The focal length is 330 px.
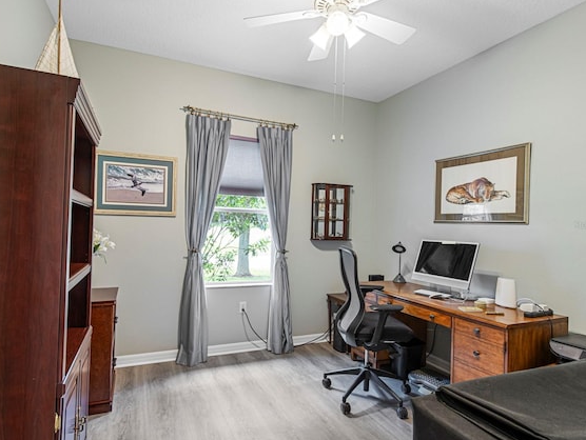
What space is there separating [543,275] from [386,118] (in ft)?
7.97

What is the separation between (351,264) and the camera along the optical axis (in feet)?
8.09

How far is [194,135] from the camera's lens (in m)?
3.19

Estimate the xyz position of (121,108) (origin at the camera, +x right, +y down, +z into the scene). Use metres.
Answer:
(-1.58, -1.02, 2.99)

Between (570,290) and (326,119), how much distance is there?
2.75m

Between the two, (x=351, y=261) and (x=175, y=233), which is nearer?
(x=351, y=261)

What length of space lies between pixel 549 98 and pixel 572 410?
2368mm

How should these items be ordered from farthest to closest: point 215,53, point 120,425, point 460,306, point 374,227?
1. point 374,227
2. point 215,53
3. point 460,306
4. point 120,425

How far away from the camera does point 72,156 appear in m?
1.08

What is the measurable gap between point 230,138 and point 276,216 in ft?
3.10

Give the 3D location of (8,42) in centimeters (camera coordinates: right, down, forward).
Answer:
(-146, -91, 165)

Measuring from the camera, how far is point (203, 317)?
313cm

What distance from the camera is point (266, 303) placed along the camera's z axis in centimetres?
360

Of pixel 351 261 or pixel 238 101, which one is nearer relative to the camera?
pixel 351 261

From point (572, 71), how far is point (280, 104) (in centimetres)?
244

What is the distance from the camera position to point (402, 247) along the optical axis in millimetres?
3614

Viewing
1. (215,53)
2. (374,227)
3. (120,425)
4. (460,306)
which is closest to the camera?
(120,425)

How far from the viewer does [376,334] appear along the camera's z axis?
2.42 meters

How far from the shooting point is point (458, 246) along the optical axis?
2881mm

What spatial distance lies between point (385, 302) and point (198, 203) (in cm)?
197

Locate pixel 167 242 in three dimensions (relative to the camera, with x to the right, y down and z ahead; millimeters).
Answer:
(-1218, 220, 3139)

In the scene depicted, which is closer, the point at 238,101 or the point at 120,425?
the point at 120,425

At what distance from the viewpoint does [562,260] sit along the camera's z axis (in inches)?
93.9
